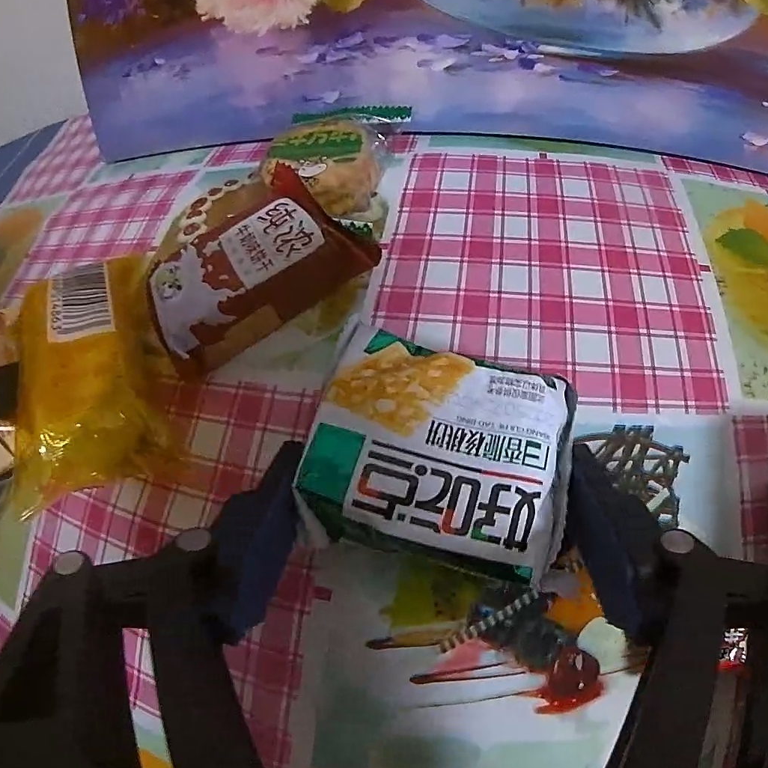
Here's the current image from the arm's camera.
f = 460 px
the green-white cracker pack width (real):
6.3 cm
